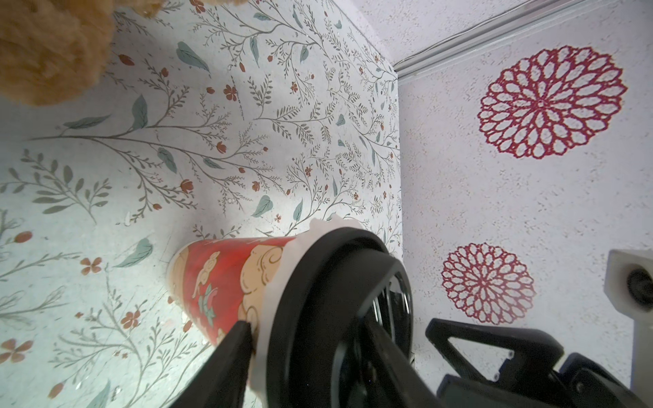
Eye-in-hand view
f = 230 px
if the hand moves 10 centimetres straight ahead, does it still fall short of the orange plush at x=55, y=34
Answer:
No.
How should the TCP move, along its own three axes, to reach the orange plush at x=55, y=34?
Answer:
12.2 centimetres to the left, then 10.6 centimetres up, then 6.9 centimetres forward.
